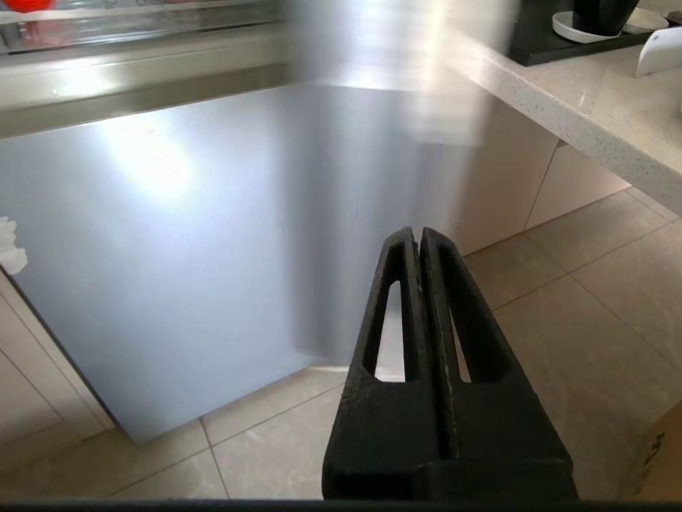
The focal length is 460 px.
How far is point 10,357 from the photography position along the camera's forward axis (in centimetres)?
86.8

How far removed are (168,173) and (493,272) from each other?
3.777 feet

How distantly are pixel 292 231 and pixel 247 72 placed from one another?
293mm

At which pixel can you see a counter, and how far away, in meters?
(633, 134), 0.503 meters

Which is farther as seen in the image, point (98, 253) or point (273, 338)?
point (273, 338)

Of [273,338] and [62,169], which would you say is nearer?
[62,169]

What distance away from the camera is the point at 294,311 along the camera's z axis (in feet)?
3.43

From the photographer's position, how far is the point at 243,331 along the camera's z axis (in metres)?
1.00

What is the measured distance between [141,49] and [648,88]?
2.238ft

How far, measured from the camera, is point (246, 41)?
2.248 feet

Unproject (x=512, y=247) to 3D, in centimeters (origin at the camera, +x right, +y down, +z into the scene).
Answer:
(61.7, -3.2, 161.5)

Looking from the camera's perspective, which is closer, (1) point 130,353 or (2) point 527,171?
(1) point 130,353

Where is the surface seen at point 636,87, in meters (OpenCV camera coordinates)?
(0.398, -0.228, 0.587)

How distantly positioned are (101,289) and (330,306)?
1.631 feet

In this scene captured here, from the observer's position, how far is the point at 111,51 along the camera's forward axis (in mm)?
623

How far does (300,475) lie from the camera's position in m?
1.08

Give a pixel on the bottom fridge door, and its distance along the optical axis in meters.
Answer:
(135, 235), 0.724 meters

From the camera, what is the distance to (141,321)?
33.15 inches

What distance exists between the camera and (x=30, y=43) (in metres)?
0.60
